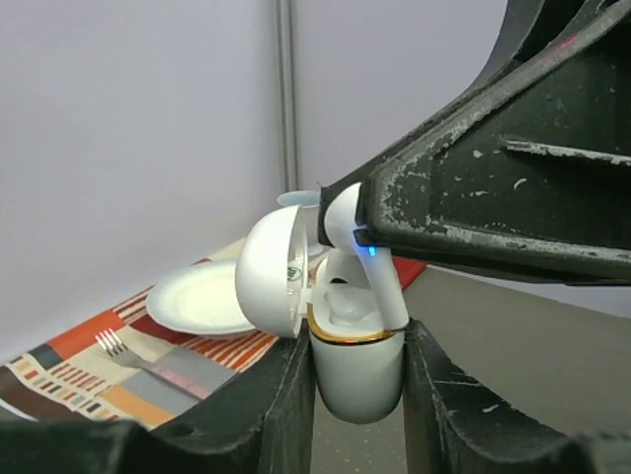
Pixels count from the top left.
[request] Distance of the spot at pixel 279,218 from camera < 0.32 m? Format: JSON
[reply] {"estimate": true}
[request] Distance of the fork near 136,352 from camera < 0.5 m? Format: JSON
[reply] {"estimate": false}
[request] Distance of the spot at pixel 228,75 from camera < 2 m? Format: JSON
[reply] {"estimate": true}
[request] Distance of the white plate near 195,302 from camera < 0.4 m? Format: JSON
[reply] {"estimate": false}
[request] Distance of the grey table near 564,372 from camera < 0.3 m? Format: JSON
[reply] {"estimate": false}
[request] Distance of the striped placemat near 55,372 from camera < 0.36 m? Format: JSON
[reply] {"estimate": false}
